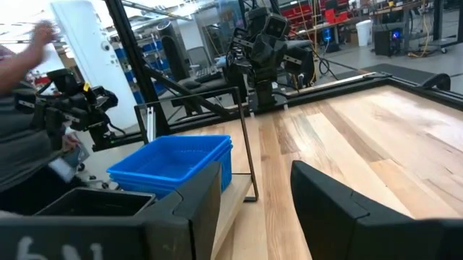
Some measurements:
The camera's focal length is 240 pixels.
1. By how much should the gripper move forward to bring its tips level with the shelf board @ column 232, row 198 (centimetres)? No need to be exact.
18 centimetres
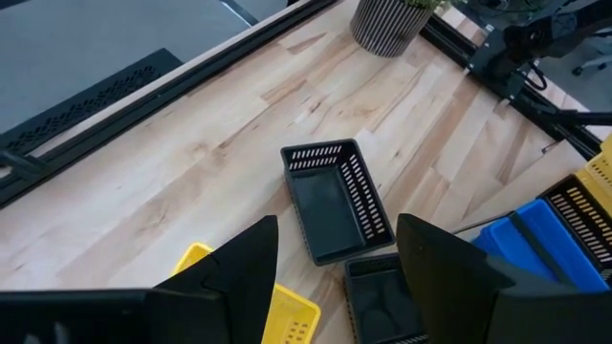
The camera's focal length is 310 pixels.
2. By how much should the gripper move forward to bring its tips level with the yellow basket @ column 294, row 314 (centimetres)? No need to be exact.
18 centimetres
